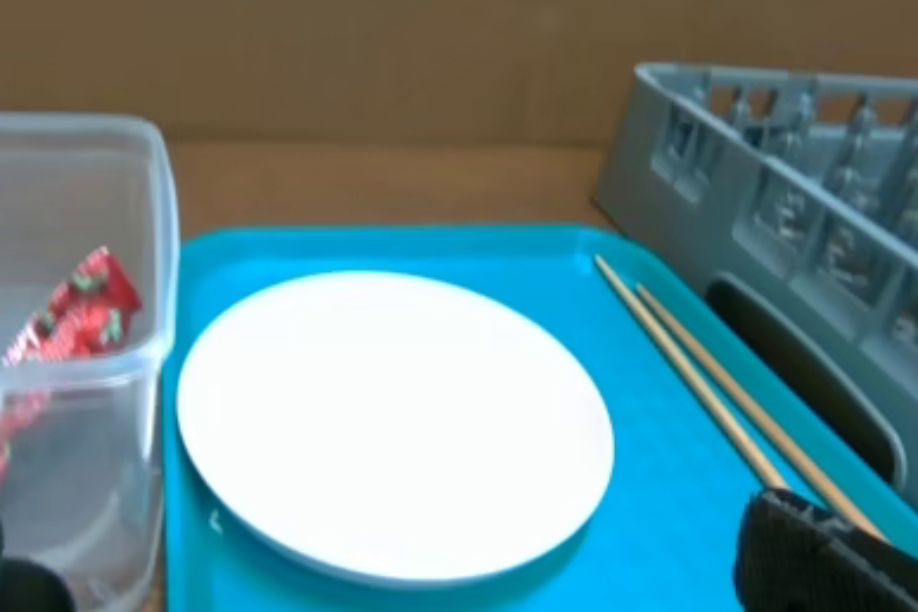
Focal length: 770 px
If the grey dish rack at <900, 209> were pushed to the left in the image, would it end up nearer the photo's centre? yes
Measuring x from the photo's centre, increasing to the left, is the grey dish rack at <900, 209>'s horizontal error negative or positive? negative
